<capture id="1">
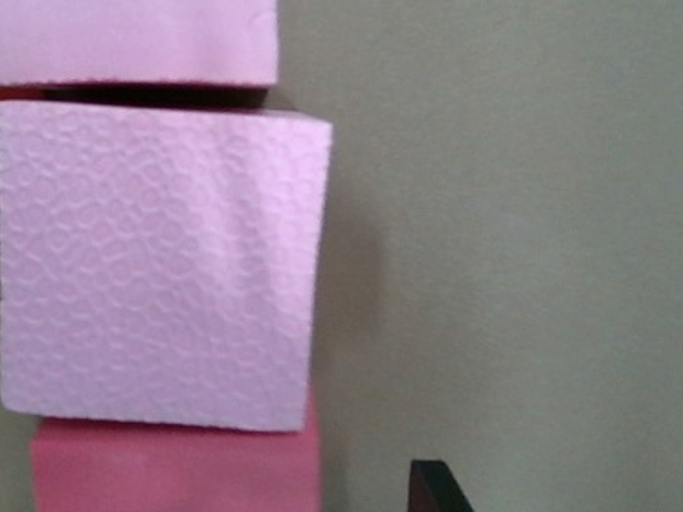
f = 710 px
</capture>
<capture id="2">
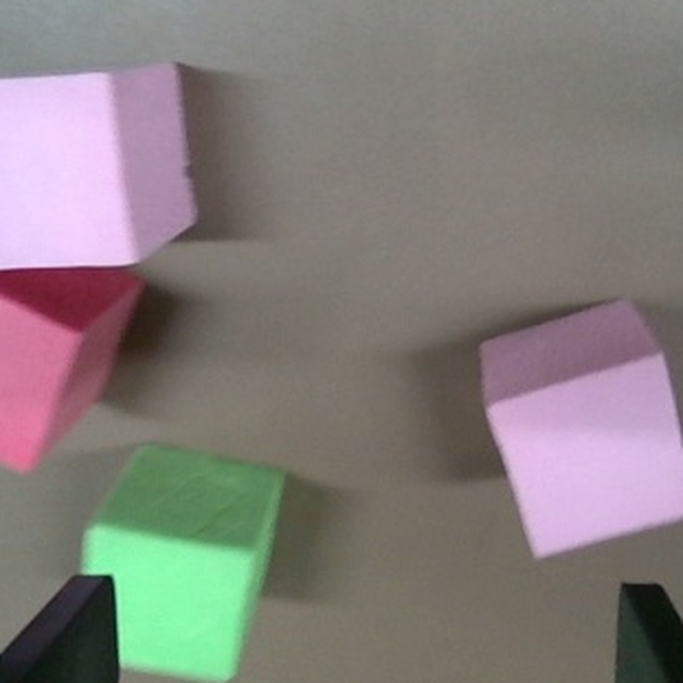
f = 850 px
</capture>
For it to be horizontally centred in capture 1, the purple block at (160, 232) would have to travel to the right.
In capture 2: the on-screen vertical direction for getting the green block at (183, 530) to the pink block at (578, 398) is up
